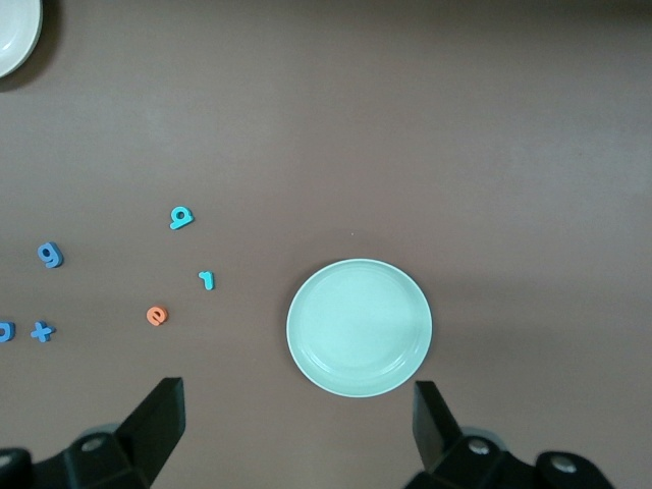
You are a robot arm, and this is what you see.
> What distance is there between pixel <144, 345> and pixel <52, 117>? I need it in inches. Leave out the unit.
13.2
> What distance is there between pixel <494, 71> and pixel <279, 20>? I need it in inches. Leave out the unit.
11.4
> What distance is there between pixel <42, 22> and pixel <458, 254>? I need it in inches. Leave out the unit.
24.7
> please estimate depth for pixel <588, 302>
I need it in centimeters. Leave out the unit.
55.7
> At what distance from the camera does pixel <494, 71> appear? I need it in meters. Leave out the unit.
0.515
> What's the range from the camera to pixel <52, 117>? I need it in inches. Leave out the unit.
20.5
